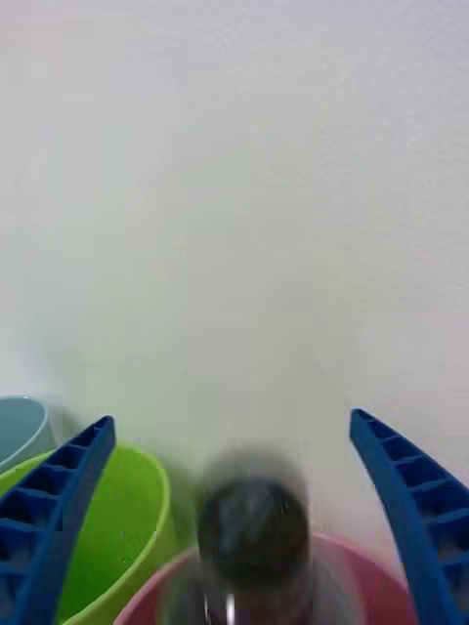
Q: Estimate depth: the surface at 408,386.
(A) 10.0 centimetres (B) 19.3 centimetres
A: B
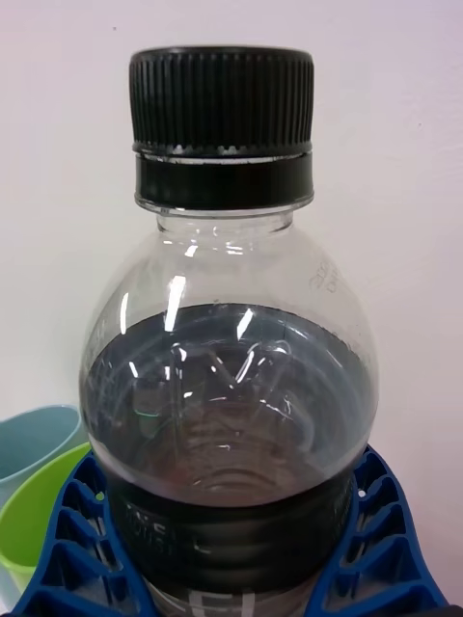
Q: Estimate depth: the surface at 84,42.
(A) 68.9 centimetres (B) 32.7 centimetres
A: B
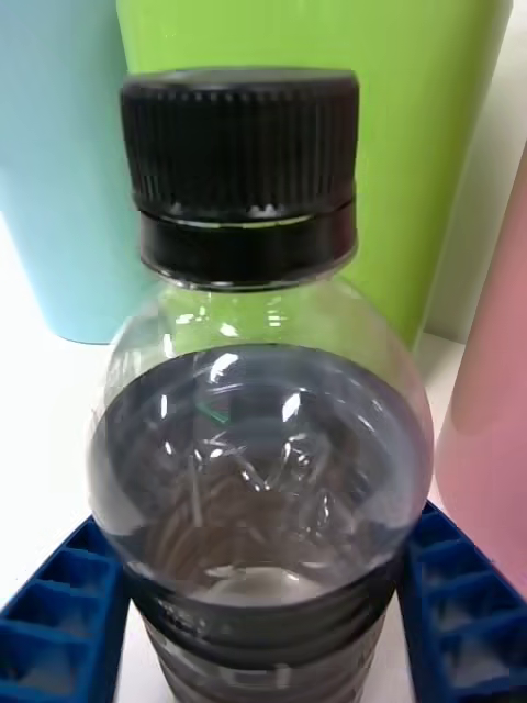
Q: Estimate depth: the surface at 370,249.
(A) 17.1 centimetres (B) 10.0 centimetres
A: A
